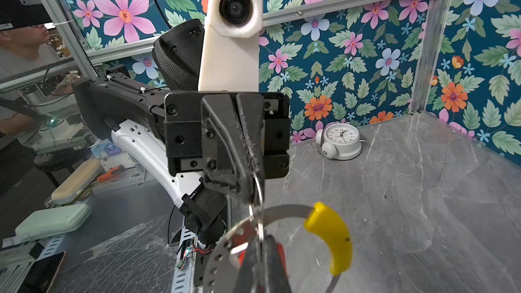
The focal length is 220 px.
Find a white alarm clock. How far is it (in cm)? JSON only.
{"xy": [339, 142], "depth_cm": 64.6}
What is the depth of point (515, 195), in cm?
47.3
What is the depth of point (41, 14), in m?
0.614
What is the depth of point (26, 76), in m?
0.594
